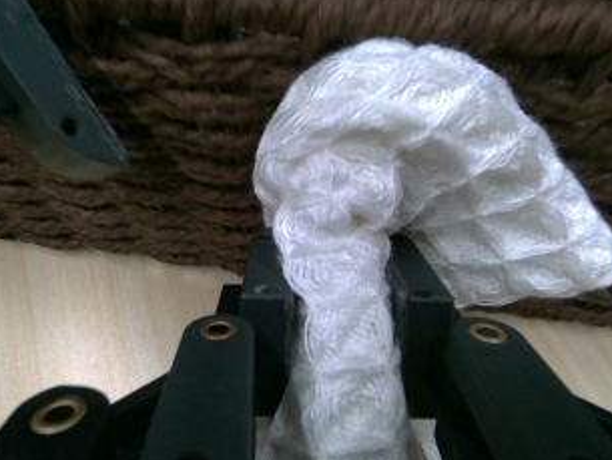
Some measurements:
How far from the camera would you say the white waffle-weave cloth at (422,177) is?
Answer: Roughly 7.5 centimeters.
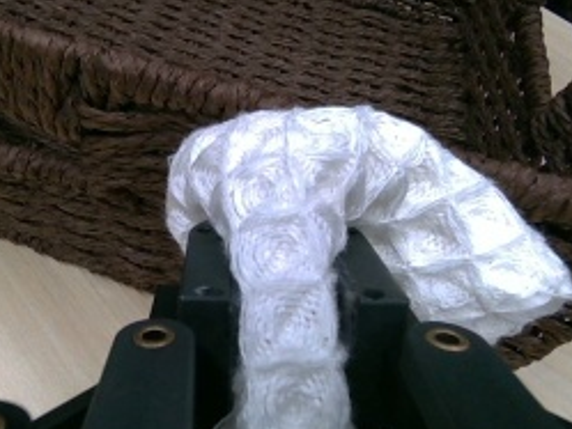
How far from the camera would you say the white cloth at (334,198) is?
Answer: Roughly 8.5 centimeters.
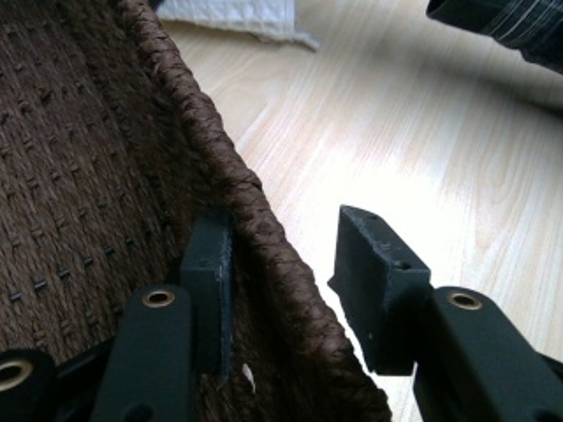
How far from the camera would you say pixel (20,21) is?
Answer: Roughly 23.0 centimeters.
